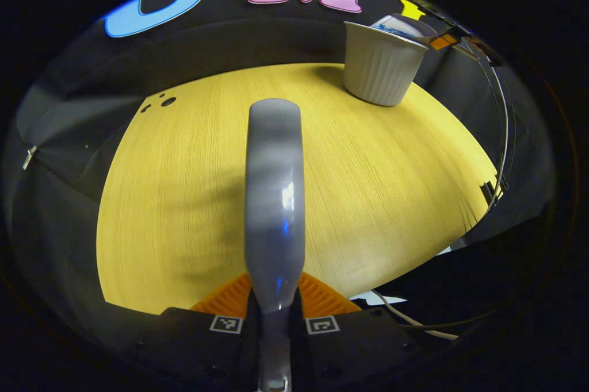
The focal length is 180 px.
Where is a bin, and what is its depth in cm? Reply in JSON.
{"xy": [379, 64], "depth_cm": 28.4}
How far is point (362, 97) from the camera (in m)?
0.410
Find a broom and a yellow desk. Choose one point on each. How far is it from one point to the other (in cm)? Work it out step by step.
Broom: pixel (275, 197), depth ≈ 11.0 cm
Yellow desk: pixel (368, 197), depth ≈ 27.7 cm
Difference across the image ≈ 15.4 cm
Depth difference = 27.7 − 11.0 = 16.7 cm
Total distance = √(difference across the image² + depth difference²) = √(15.4² + 16.7²) = 22.7 cm
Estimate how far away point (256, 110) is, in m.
0.126
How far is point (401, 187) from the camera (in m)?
0.282
